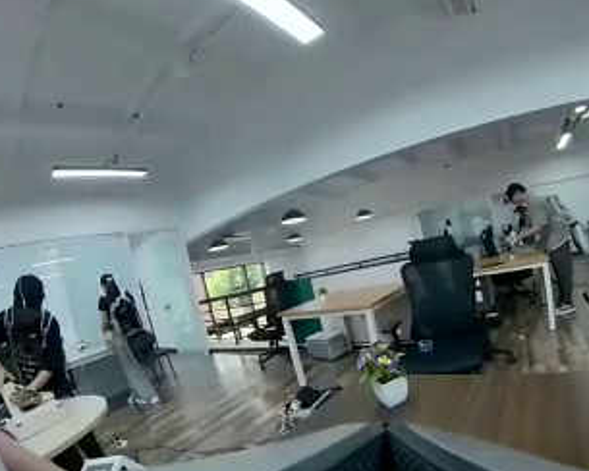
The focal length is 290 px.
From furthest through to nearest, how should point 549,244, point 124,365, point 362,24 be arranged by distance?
point 124,365 > point 362,24 > point 549,244

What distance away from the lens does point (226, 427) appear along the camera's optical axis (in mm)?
2219

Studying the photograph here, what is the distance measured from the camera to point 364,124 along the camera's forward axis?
10.284 feet

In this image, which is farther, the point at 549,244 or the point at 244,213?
the point at 244,213

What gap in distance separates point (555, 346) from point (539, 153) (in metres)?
4.196

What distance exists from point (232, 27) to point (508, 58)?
2.783 meters

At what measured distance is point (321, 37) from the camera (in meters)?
3.130

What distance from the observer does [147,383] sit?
11.375 ft

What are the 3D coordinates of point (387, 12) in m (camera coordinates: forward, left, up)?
(2.690, -0.801, 2.405)

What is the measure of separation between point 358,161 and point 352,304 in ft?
5.483

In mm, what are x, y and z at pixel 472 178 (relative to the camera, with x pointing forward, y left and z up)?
(4561, -3068, 1126)

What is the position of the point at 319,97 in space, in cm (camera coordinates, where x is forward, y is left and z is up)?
(352.5, -23.9, 168.6)

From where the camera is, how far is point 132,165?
207.75 inches

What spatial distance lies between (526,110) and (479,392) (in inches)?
104.84

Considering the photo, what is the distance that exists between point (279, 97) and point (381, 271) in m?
2.690

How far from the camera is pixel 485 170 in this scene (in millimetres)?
4401

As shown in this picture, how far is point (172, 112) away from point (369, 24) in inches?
113.45

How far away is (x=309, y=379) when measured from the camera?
2.742m

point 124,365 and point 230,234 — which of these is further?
point 230,234

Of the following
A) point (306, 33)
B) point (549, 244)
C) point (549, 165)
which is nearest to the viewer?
point (306, 33)

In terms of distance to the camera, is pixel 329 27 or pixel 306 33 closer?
pixel 306 33

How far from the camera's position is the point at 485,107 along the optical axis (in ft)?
7.389

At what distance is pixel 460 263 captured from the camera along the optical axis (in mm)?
1674
